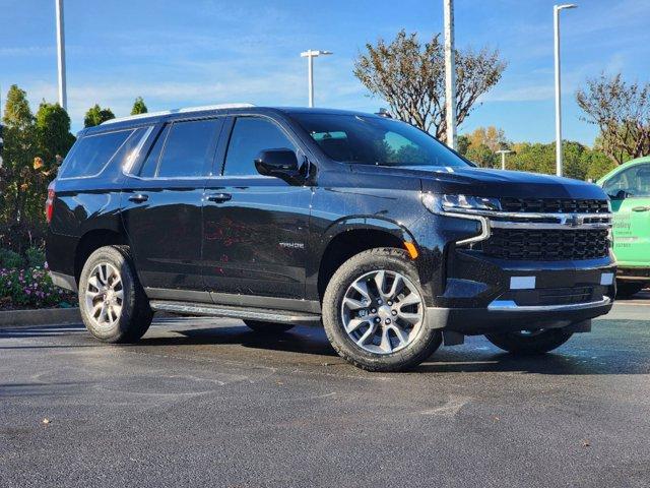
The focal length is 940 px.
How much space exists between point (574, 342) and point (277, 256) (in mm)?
2932

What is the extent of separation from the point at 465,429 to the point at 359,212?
6.78 feet

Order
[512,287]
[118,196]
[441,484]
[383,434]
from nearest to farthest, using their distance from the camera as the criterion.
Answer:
1. [441,484]
2. [383,434]
3. [512,287]
4. [118,196]

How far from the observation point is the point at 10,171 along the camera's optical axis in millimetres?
18078

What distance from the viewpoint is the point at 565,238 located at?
638 cm

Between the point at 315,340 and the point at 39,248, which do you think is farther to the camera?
the point at 39,248

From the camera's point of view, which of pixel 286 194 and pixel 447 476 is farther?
pixel 286 194

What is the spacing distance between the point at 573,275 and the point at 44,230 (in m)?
11.5

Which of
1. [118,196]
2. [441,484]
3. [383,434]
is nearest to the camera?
[441,484]

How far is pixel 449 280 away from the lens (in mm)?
6129

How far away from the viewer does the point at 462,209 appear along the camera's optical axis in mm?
6074

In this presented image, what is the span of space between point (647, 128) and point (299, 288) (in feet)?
107

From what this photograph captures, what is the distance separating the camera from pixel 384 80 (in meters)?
32.1

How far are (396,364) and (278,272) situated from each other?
1.17m

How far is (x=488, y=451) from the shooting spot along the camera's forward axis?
4.39 metres

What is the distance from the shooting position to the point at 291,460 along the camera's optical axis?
4.27 meters

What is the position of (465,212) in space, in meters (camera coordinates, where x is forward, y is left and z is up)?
(6.07, -0.91, 0.20)

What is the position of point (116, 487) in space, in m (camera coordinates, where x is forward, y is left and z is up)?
(3.89, 0.86, -1.01)

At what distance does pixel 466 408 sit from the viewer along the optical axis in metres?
5.33

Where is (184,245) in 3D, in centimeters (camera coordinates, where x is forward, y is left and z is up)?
(764, 114, -1)

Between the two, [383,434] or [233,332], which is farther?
[233,332]

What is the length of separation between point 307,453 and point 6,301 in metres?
7.34

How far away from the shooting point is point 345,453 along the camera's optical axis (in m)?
4.37
